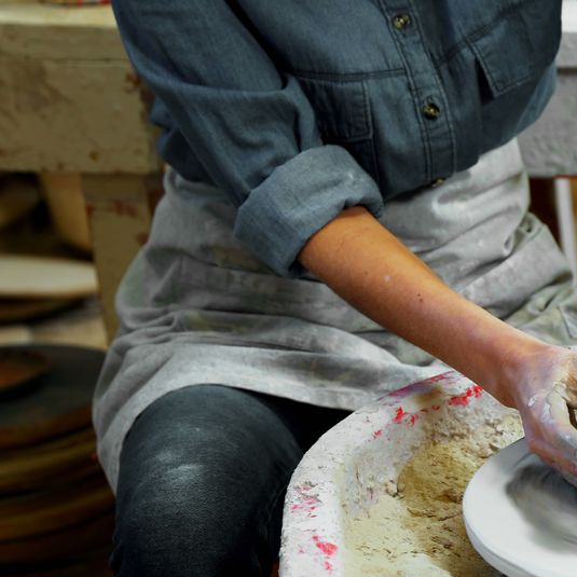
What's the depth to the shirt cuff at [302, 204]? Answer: ~149.1 cm.
